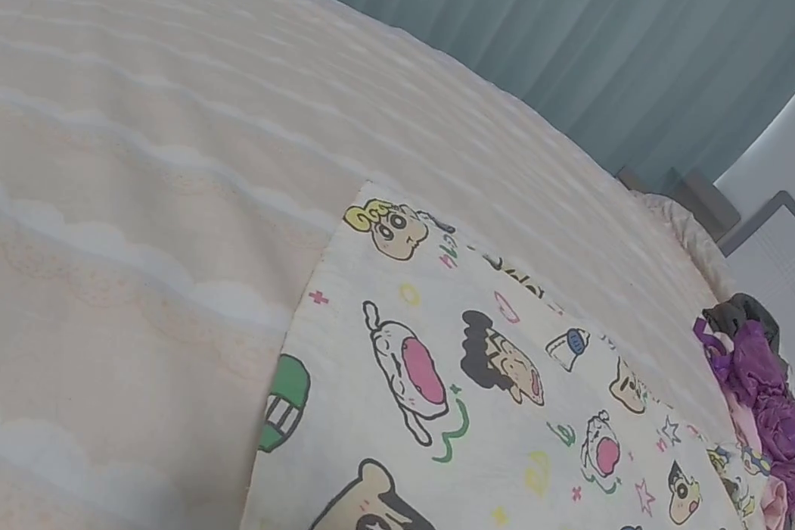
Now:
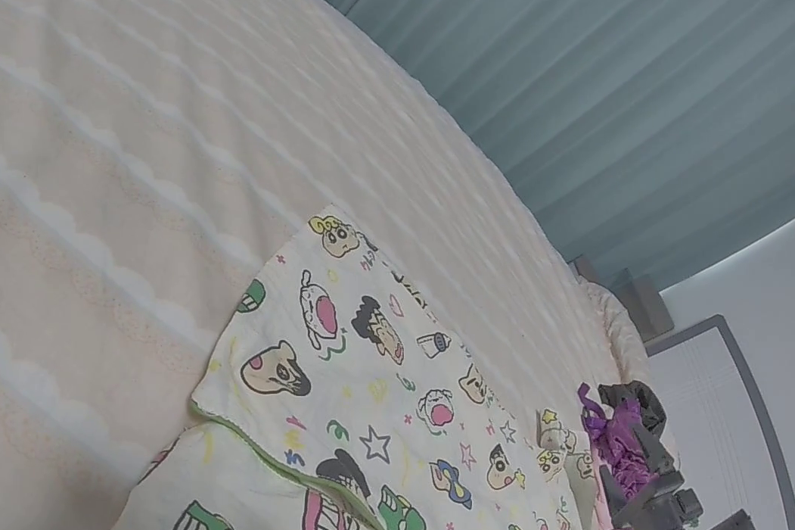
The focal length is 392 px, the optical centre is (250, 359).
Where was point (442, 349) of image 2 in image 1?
[579, 351]
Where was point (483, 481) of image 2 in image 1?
[667, 521]
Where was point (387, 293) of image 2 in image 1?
[490, 293]
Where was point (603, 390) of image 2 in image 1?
[710, 316]
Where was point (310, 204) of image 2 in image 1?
[337, 189]
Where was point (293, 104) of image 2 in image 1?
[269, 71]
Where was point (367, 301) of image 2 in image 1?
[471, 320]
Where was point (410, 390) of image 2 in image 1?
[569, 442]
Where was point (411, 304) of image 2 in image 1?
[523, 298]
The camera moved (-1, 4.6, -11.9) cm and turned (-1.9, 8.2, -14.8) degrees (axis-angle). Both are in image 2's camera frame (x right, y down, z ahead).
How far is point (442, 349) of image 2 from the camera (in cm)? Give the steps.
Same point in image 1: (579, 351)
Lens distortion: too large to triangulate
Estimated depth ≈ 34.6 cm
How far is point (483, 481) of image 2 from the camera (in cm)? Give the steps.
Same point in image 1: (667, 521)
Lens distortion: too large to triangulate
Estimated depth ≈ 31.8 cm
